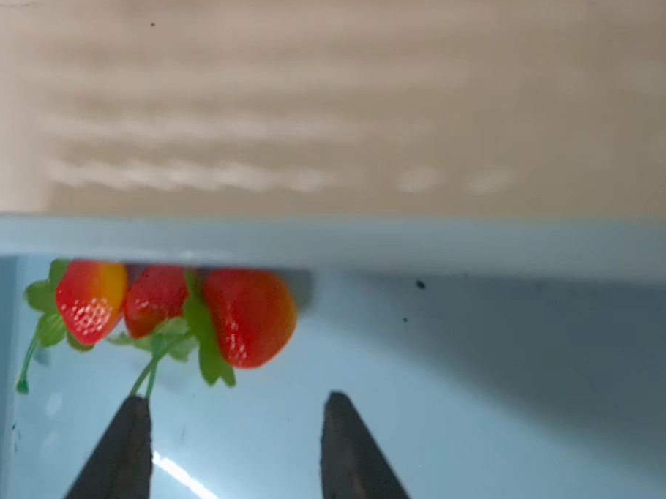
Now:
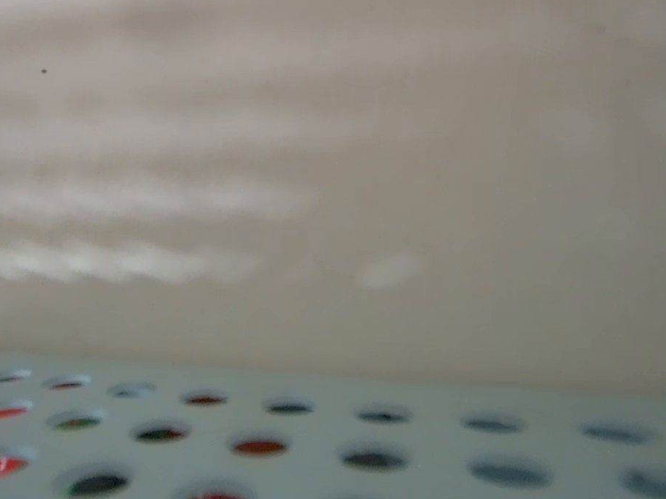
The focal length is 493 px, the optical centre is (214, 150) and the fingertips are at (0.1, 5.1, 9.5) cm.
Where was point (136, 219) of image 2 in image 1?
[229, 143]
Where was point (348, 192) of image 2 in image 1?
[399, 124]
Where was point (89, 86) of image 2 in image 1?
[191, 41]
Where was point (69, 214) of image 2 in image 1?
[173, 139]
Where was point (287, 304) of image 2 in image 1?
[348, 205]
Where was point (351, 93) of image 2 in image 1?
[405, 51]
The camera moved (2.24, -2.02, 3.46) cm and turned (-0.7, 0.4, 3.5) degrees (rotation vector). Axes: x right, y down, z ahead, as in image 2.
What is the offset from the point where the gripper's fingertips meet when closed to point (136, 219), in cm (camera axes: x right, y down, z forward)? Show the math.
Match in image 1: (229, 143)
Lens distortion: small
Corrected for the turn = (229, 143) rotated by (0.7, -0.4, -3.5) degrees = (225, 136)
Shift in x = 225 - 136 = 89 px
Pixels from centre = 225 - 214 = 11 px
Depth = (focal length * move right - pixels from centre * move ahead) / shift = (493 * 2.24 - 11 * 3.46) / 89 = (1104.32 - 38.06) / 89 = 1066.26 / 89 = 12.0 cm
Right of the camera = (x - centre x) * depth / focal length = (136 - 214) * 12.0 / 493 = -1.9 cm
Down from the camera = (y - centre y) * depth / focal length = (219 - 150) * 12.0 / 493 = 1.7 cm
From the fingertips = (right, down, depth) - fingertips = (-1.9, 1.7, 12.0) - (0.1, 5.1, 9.5) = (-2.0, -3.4, 2.5) cm
Between the fingers? no
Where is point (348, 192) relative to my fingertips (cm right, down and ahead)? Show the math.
Match in image 1: (399, 124)
Lens distortion: small
Corrected for the turn = (399, 124) rotated by (0.7, -0.4, -3.5) degrees = (393, 107)
Shift in y = 107 - 192 = -85 px
Pixels from centre = 107 - 150 = -43 px
Depth = (focal length * move down - pixels from centre * move ahead) / shift = (493 * (-2.02) - (-43) * 3.46) / (-85) = (-995.86 - (-148.78)) / (-85) = -847.08 / (-85) = 10.0 cm
Right of the camera = (x - centre x) * depth / focal length = (348 - 214) * 10.0 / 493 = 2.7 cm
Down from the camera = (y - centre y) * depth / focal length = (192 - 150) * 10.0 / 493 = 0.9 cm
From the fingertips = (right, down, depth) - fingertips = (2.7, 0.9, 10.0) - (0.1, 5.1, 9.5) = (2.6, -4.2, 0.5) cm
Between the fingers? no
